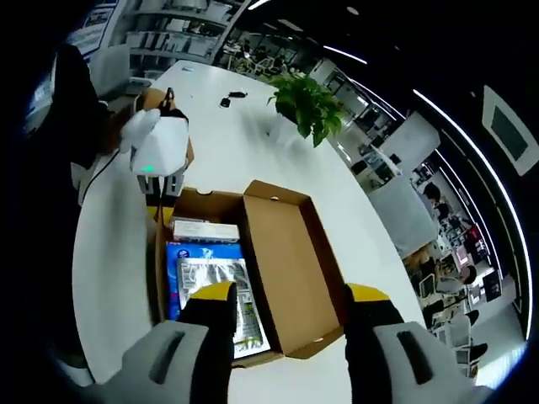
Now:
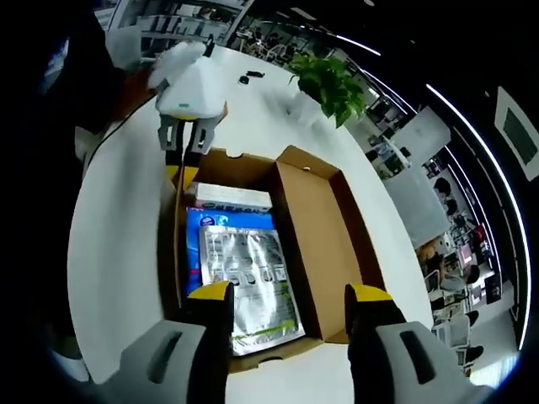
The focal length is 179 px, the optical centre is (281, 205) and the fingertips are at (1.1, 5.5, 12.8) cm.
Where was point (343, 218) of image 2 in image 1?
[311, 241]
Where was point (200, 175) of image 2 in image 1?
[178, 210]
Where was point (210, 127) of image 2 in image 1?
[178, 174]
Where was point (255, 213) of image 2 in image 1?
[225, 244]
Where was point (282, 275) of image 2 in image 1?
[247, 298]
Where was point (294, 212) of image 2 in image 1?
[257, 243]
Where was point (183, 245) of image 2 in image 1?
[165, 273]
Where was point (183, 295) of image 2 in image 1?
[166, 316]
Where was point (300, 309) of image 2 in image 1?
[264, 327]
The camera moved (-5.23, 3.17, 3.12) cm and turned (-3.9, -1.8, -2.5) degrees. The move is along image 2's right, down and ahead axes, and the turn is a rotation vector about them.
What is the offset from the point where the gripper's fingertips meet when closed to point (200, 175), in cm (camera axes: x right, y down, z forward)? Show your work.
In image 1: (178, 210)
Lens distortion: too large to triangulate
Depth by eye: about 27.6 cm
Right of the camera: about -13.7 cm
Down from the camera: about -5.1 cm
From the fingertips = (right, down, depth) - fingertips = (-13.7, -5.1, 27.6) - (1.1, 5.5, 12.8) = (-14.8, -10.6, 14.8) cm
Is that point where the fingertips would close? no
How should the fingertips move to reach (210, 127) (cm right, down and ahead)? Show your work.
In image 1: (178, 174)
Lens distortion: too large to triangulate
Depth by eye: about 19.8 cm
Right of the camera: about -9.1 cm
Down from the camera: about -10.0 cm
From the fingertips = (right, down, depth) - fingertips = (-9.1, -10.0, 19.8) - (1.1, 5.5, 12.8) = (-10.2, -15.5, 7.0) cm
Is that point where the fingertips would close? no
